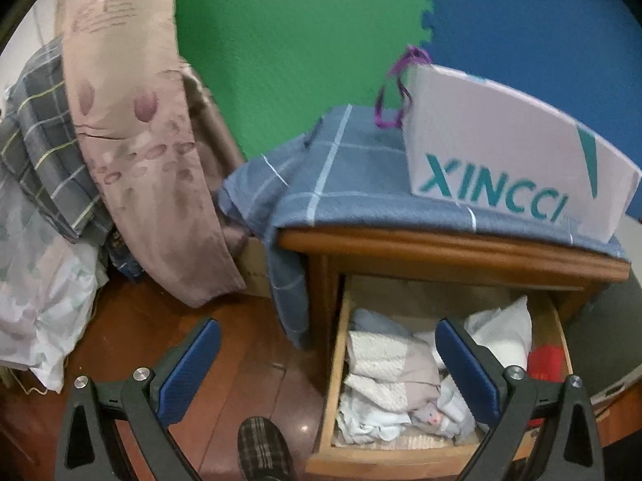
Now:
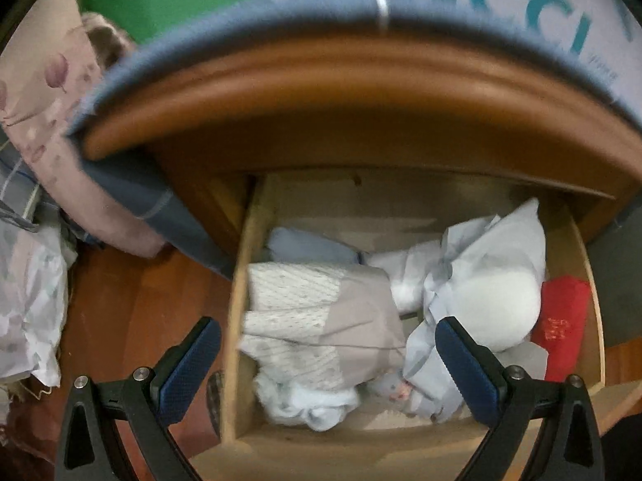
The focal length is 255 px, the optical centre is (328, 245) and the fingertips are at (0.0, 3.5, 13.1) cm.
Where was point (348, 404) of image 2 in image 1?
[405, 423]
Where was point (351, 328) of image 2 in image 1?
[414, 372]
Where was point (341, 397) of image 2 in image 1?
[402, 417]
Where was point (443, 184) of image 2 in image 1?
[464, 286]
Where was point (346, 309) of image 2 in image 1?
[412, 360]
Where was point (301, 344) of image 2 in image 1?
[382, 382]
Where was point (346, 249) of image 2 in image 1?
[402, 327]
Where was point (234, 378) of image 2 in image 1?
[335, 403]
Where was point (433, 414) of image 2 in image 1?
[455, 435]
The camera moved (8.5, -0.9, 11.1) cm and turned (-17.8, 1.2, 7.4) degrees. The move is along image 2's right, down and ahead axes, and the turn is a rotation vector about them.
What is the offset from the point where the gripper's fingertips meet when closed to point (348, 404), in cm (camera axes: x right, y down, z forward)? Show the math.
Same point in image 1: (405, 423)
Lens distortion: too large to triangulate
Estimated depth ≈ 16.2 cm
Right of the camera ≈ 1.5 cm
Down from the camera ≈ 11.9 cm
Offset = (right, down, depth) − fingertips = (1.5, 11.9, 16.2) − (0.0, 3.5, 13.1) = (1.5, 8.4, 3.1) cm
Between the fingers? no
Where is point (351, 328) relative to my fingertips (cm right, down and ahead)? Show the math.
Same point in image 1: (414, 372)
Lens distortion: too large to triangulate
Estimated depth ≈ 15.6 cm
Right of the camera ≈ 1.4 cm
Down from the camera ≈ 5.3 cm
Offset = (right, down, depth) − fingertips = (1.4, 5.3, 15.6) − (0.0, 3.5, 13.1) = (1.4, 1.8, 2.5) cm
Between the fingers? no
